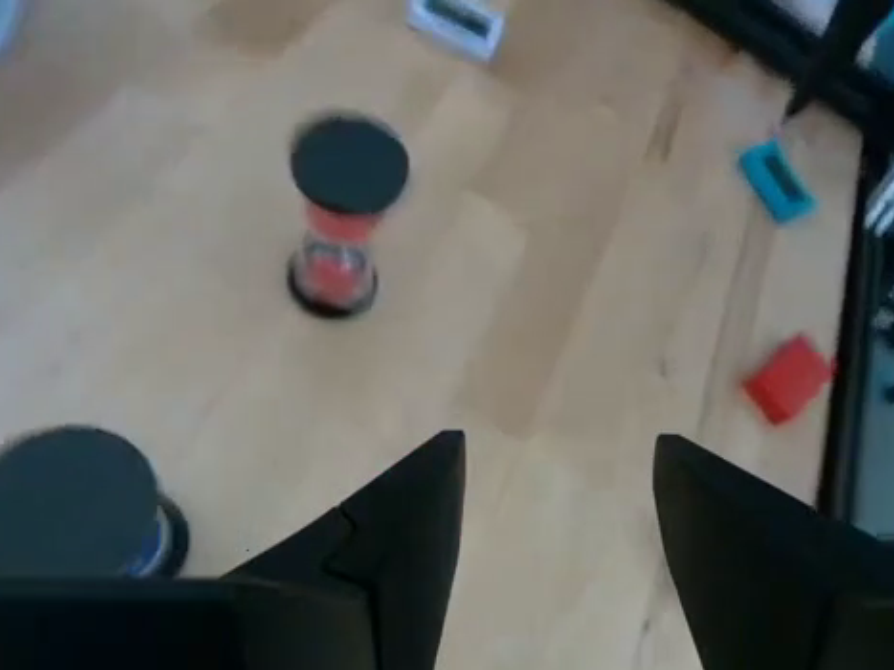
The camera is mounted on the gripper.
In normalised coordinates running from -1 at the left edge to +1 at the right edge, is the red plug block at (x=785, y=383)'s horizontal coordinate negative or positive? positive
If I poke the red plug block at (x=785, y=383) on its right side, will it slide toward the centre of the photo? yes
